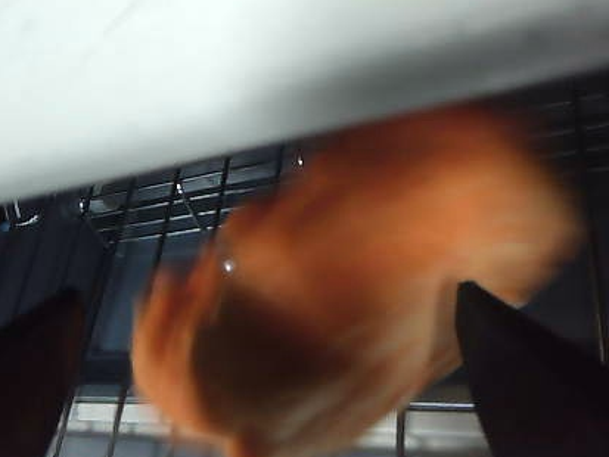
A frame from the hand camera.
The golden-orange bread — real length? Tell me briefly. About 9.2 centimetres.
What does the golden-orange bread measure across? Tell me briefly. It measures about 5.1 centimetres.
